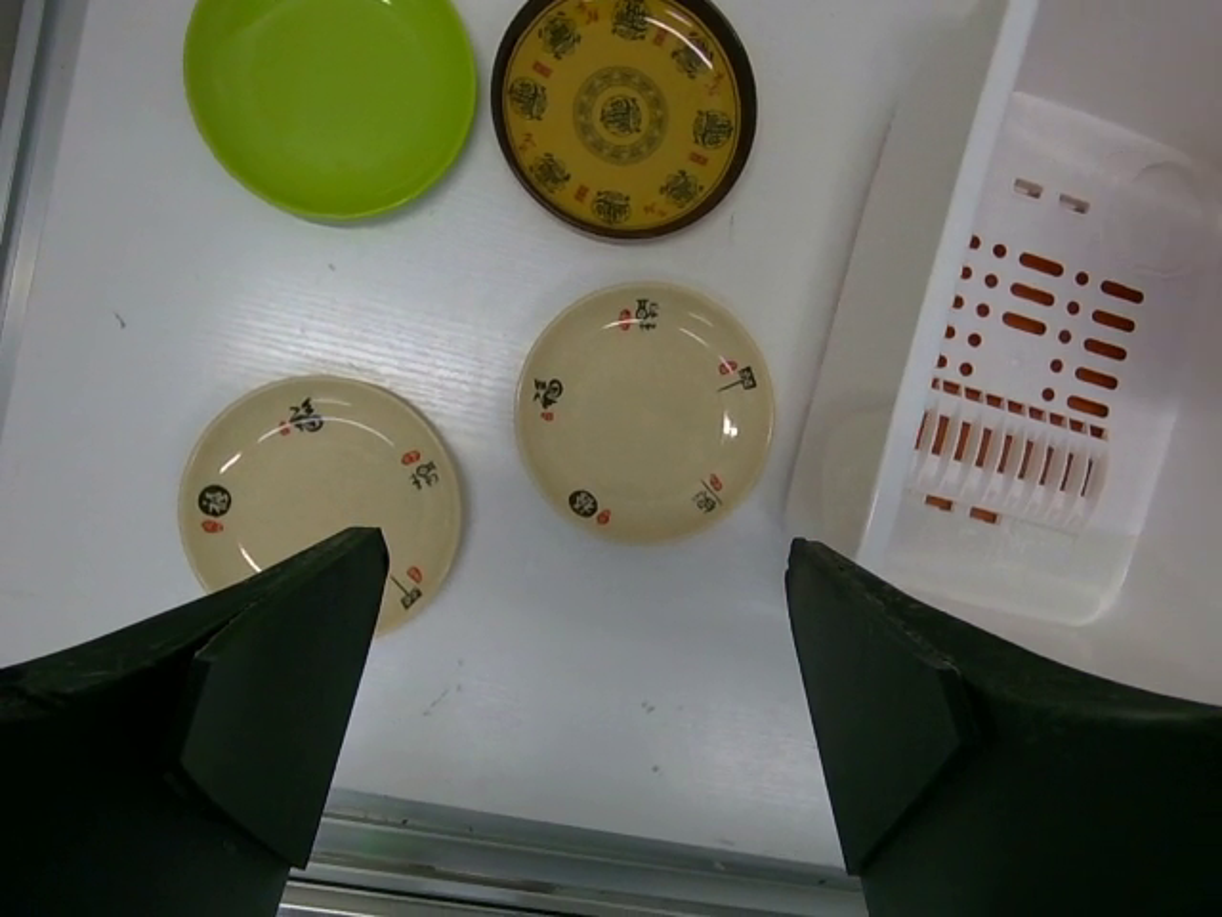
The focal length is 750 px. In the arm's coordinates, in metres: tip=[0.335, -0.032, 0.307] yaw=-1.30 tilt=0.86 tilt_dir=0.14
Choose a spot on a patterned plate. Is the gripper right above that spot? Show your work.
Patterned plate: pixel (621, 96)
Going straight down, the gripper lands at: (525, 475)
Gap right in the image ≈ 0.053 m
Gap up in the image ≈ 0.219 m
Image right, in the arm's axes = (cos(yaw), sin(yaw)) = (cos(-1.30), sin(-1.30)) = (0.267, -0.964)
Image up, in the arm's axes = (-sin(yaw), cos(yaw)) = (0.964, 0.267)
Move = gap right × image right + gap up × image up = 0.053 × (0.267, -0.964) + 0.219 × (0.964, 0.267) = (0.225, 0.007) m
New position = tip + move = (0.335, -0.032) + (0.225, 0.007) = (0.560, -0.025) m
Distance to move = √(0.225² + 0.007²) = 0.225 m
Lined up (within 0.02 m)? 0.225 ≥ 0.02, so no
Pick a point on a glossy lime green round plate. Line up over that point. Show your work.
Glossy lime green round plate: pixel (333, 104)
Going straight down, the gripper lands at: (525, 475)
Gap right in the image ≈ -0.107 m
Gap up in the image ≈ 0.203 m
Image right, in the arm's axes = (cos(yaw), sin(yaw)) = (cos(-1.30), sin(-1.30)) = (0.267, -0.964)
Image up, in the arm's axes = (-sin(yaw), cos(yaw)) = (0.964, 0.267)
Move = gap right × image right + gap up × image up = -0.107 × (0.267, -0.964) + 0.203 × (0.964, 0.267) = (0.167, 0.157) m
New position = tip + move = (0.335, -0.032) + (0.167, 0.157) = (0.502, 0.125) m
Distance to move = √(0.167² + 0.157²) = 0.229 m
Lined up to begin with (within 0.02 m)? 0.229 ≥ 0.02, so no
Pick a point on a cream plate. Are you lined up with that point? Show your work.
Cream plate: pixel (646, 409)
Going straight down, the gripper lands at: (525, 475)
Gap right in the image ≈ 0.071 m
Gap up in the image ≈ 0.038 m
Image right, in the arm's axes = (cos(yaw), sin(yaw)) = (cos(-1.30), sin(-1.30)) = (0.267, -0.964)
Image up, in the arm's axes = (-sin(yaw), cos(yaw)) = (0.964, 0.267)
Move = gap right × image right + gap up × image up = 0.071 × (0.267, -0.964) + 0.038 × (0.964, 0.267) = (0.056, -0.058) m
New position = tip + move = (0.335, -0.032) + (0.056, -0.058) = (0.391, -0.090) m
Distance to move = √(0.056² + (-0.058)²) = 0.081 m
Lined up (within 0.02 m)? 0.081 ≥ 0.02, so no
